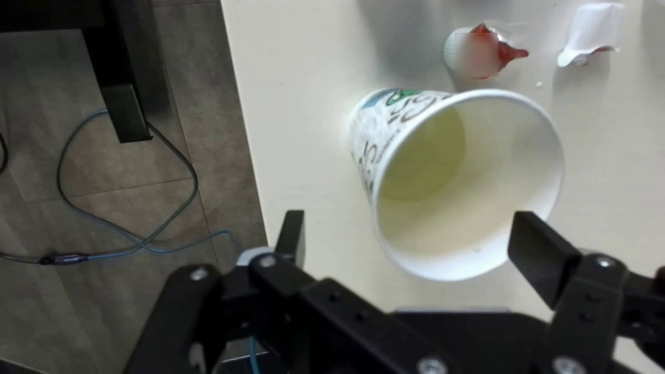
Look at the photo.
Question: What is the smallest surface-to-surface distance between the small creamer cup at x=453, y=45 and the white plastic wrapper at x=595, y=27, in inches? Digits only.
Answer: 2.6

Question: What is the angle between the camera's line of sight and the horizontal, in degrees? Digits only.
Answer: 65

